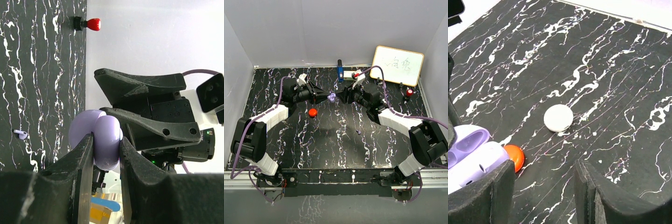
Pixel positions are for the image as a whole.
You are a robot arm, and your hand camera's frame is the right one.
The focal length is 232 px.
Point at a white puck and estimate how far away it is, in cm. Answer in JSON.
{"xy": [558, 119], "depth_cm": 38.5}
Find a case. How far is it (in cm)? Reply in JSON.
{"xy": [462, 159], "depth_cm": 15.3}
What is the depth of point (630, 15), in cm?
49.1
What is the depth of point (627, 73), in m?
0.414
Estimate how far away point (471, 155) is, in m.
0.148
